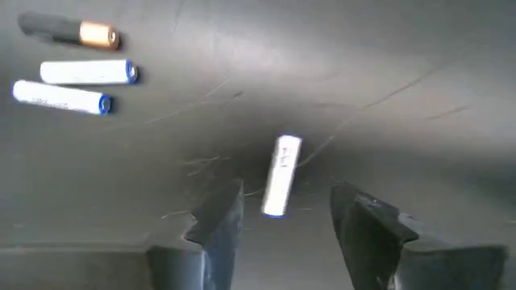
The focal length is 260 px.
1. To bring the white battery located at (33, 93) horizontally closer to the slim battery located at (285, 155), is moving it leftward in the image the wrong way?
yes
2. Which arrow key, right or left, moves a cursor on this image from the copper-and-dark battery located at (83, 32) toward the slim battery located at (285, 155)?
right
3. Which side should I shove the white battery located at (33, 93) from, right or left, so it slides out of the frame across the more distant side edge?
left
